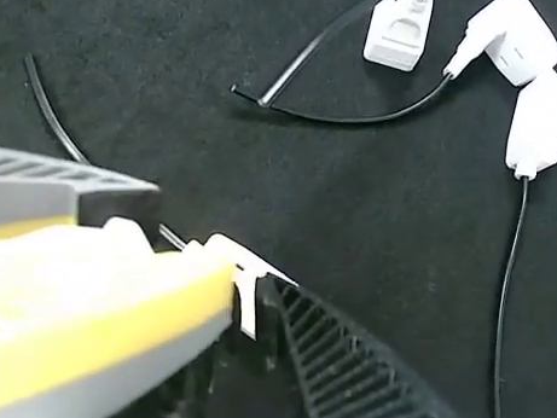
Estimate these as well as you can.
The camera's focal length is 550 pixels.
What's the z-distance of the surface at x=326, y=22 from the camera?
Somewhere near 0.309 m.
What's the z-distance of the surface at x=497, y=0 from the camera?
Somewhere near 0.300 m.
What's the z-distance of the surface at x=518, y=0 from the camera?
Somewhere near 0.294 m.
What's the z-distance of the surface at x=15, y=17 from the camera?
Somewhere near 0.284 m.
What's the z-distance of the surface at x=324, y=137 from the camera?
Somewhere near 0.290 m.
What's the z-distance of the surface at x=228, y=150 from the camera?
Somewhere near 0.280 m.
